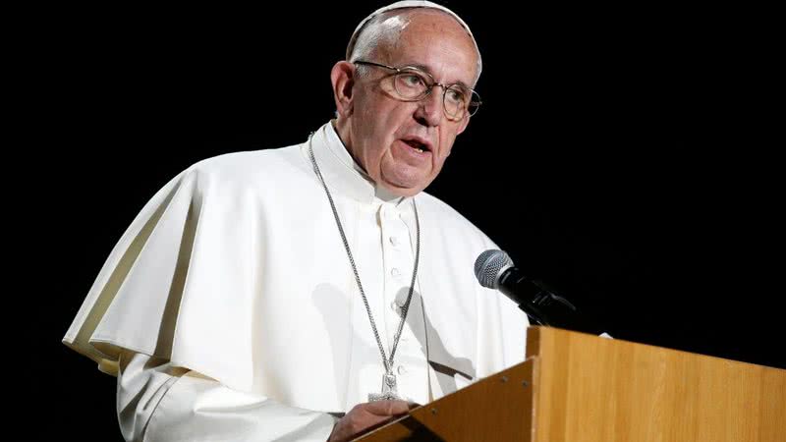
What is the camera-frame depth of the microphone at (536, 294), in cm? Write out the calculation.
Edges: (482, 251), (586, 332)
True size across the line of sight ≈ 16.2 cm
Size in pixels = √((586 - 482)² + (332 - 251)²) = 132 px
Focal length ≈ 10150 px
Distance = focal length · true size / size in pixels = 10150 · 16.2 / 132 = 1245.7 cm
